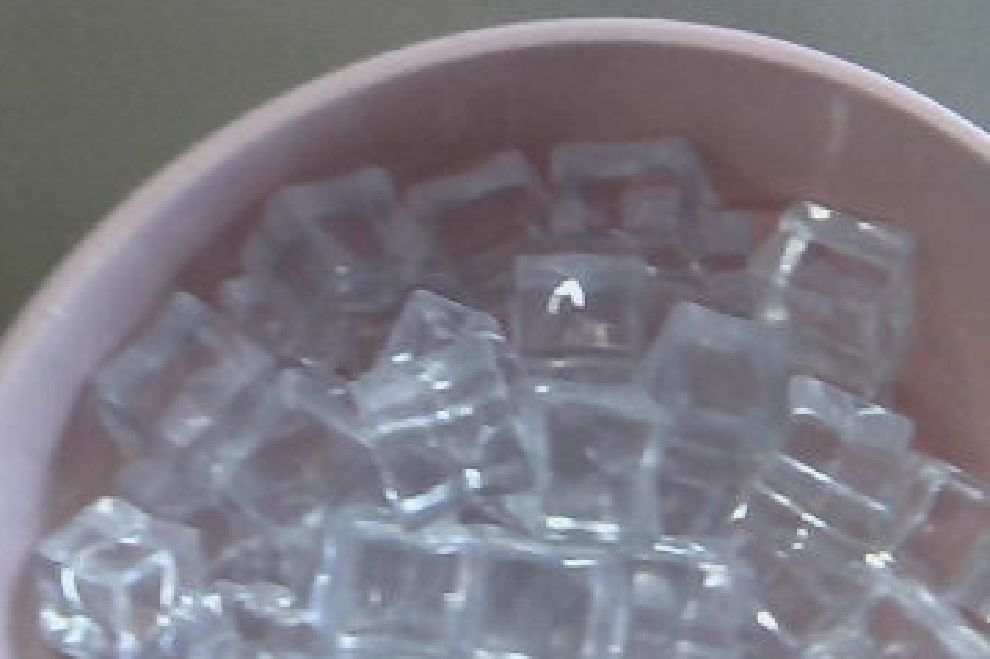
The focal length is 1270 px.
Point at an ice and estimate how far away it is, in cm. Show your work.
Position in the image: (119, 572)
Opposite edges: (33, 564), (195, 599)
Span in the image = sqrt((195 - 33)^2 + (599 - 564)^2) = 166 px
Actual span: about 2.9 cm
Distance = focal length * actual span / span in the image = 1270 * 2.9 / 166 = 22.2 cm
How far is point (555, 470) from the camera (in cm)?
21.9
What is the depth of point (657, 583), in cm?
22.0
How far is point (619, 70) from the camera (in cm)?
19.0
